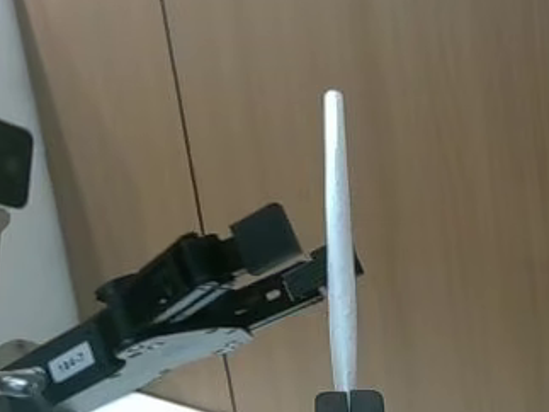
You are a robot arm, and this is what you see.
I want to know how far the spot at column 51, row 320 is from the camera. 94.7 cm
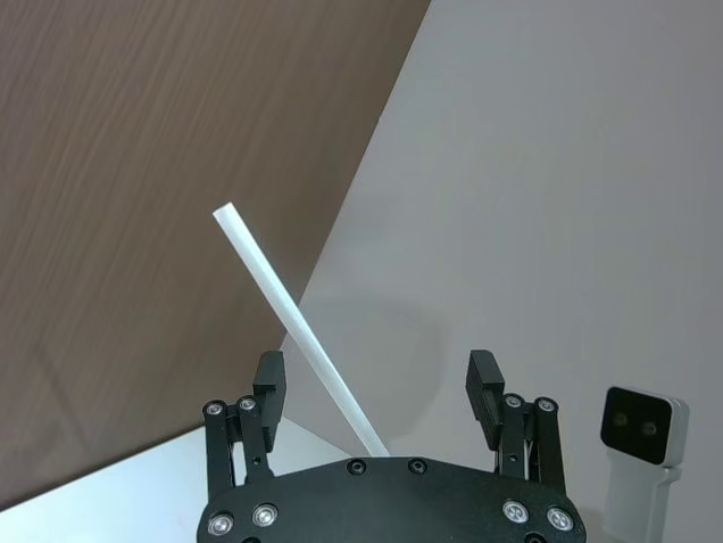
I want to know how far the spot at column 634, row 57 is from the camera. 54.3 cm
